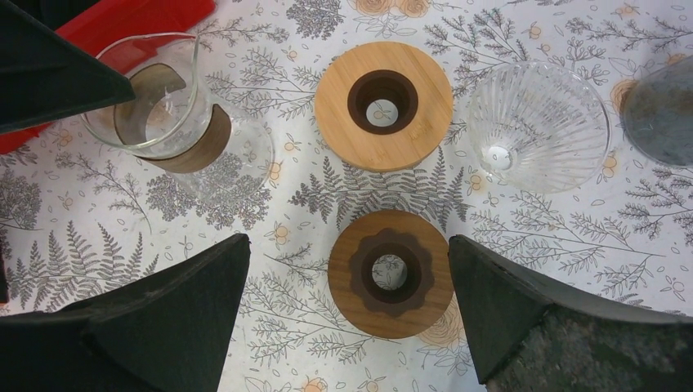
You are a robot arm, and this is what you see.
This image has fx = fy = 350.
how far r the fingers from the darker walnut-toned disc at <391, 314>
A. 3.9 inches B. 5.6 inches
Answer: B
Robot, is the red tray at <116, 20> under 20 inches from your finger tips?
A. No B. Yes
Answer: B
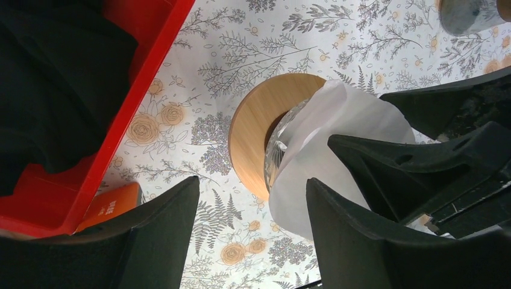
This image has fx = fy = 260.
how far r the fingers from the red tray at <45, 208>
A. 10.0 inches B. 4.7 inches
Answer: A
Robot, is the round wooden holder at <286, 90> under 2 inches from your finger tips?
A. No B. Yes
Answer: A
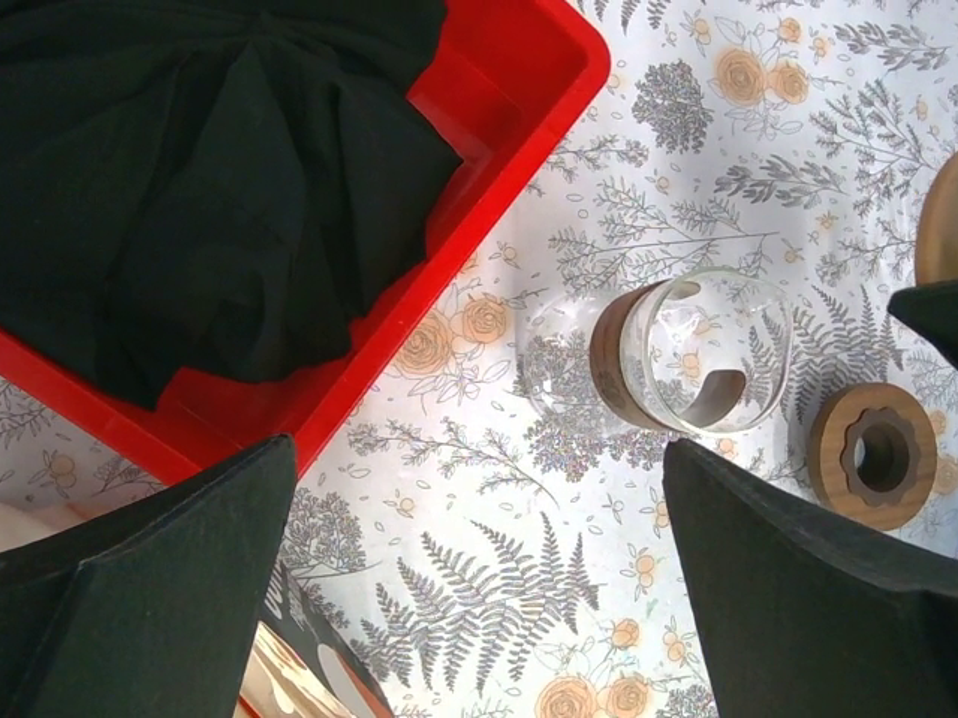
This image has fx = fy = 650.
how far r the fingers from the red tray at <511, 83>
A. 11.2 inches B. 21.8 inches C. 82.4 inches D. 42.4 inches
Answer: A
